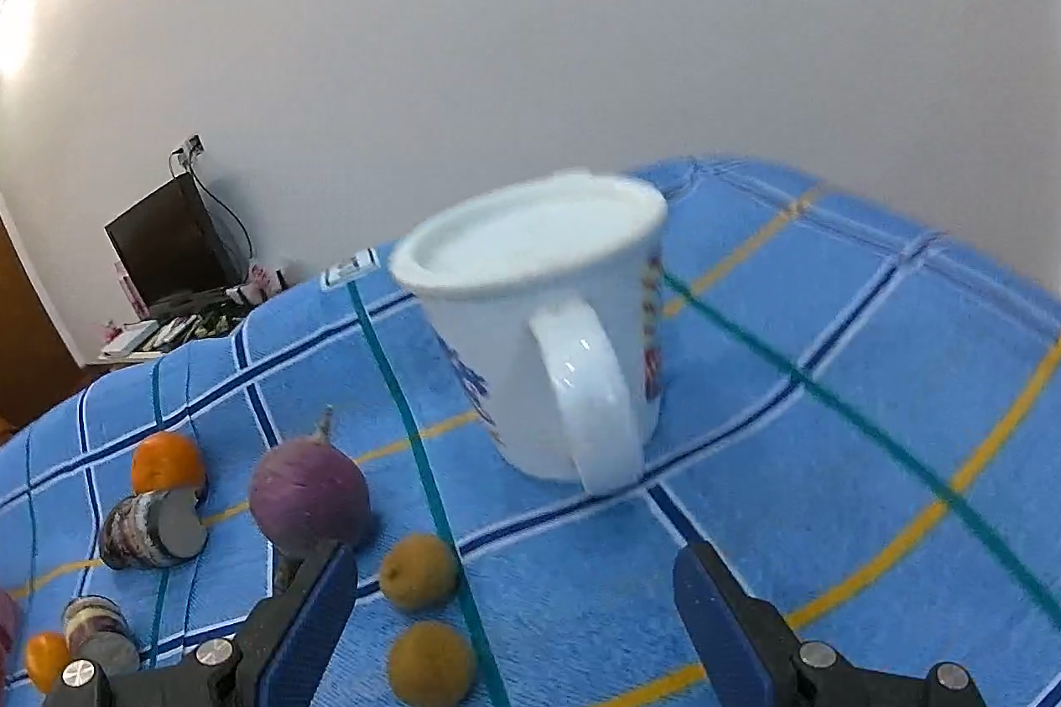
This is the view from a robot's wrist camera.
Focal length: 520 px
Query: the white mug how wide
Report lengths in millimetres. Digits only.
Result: 76
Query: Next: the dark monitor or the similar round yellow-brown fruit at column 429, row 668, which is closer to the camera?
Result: similar round yellow-brown fruit
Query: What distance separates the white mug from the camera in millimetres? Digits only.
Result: 142
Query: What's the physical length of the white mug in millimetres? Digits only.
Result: 122
